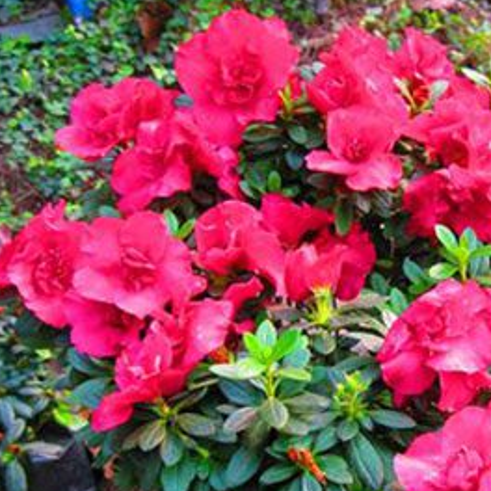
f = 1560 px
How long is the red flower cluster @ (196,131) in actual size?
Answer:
about 14.1 centimeters
